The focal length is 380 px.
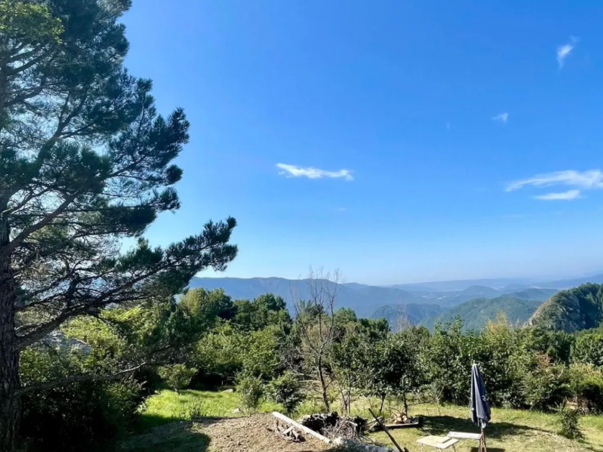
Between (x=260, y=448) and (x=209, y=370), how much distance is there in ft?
49.5

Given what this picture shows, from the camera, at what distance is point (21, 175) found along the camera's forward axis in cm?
609

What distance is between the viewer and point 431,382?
552 inches

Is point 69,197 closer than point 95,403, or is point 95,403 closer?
point 69,197

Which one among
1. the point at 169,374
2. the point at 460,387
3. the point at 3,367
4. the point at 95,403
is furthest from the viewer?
the point at 169,374

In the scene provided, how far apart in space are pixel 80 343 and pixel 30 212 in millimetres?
8347

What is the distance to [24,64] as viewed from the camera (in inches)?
309

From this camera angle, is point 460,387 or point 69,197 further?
point 460,387

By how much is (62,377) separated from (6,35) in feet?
22.4

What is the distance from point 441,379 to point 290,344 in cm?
622

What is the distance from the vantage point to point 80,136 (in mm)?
8233

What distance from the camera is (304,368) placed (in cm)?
1479

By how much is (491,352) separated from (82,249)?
13137mm

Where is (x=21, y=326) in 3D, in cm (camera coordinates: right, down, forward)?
(-581, 213, 869)

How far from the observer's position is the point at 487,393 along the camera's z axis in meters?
13.4

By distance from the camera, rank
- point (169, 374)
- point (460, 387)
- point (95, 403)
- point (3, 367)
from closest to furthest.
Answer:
point (3, 367), point (95, 403), point (460, 387), point (169, 374)

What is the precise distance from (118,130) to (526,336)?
25.1 metres

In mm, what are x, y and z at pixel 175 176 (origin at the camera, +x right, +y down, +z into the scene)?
(-2701, -1091, 8724)

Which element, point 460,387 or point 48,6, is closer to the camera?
point 48,6

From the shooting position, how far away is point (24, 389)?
757cm

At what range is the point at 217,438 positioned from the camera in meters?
10.3

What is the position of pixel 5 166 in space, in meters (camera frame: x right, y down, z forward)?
(-4.20, -0.85, 5.99)

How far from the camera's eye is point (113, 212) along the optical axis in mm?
7928
